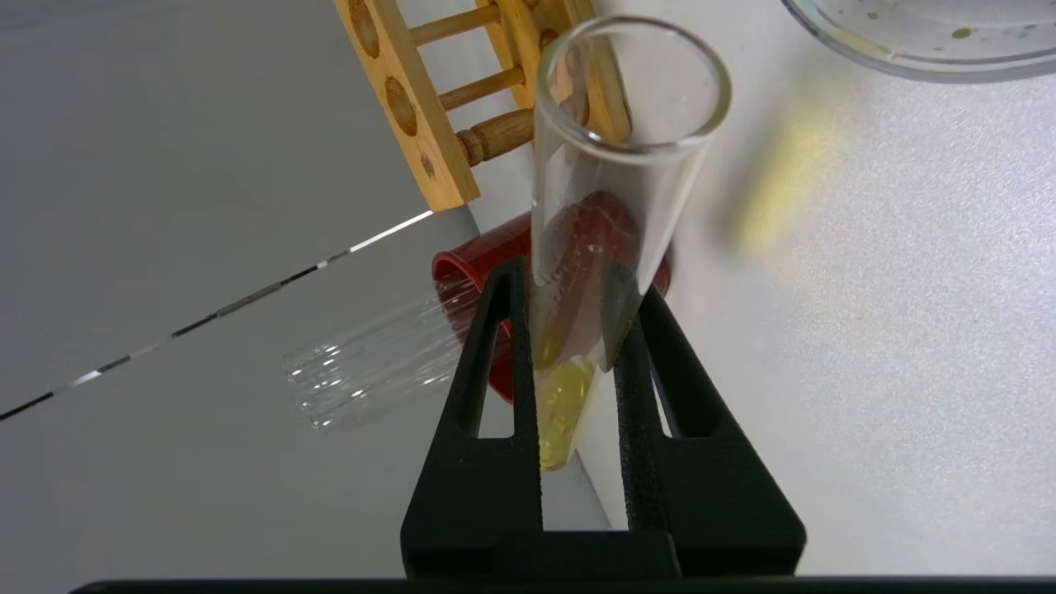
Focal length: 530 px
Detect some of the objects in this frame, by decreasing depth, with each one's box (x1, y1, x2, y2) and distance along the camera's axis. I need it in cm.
- red cup: [432, 213, 671, 403], 22.4 cm
- wooden test tube rack: [334, 0, 629, 211], 19.0 cm

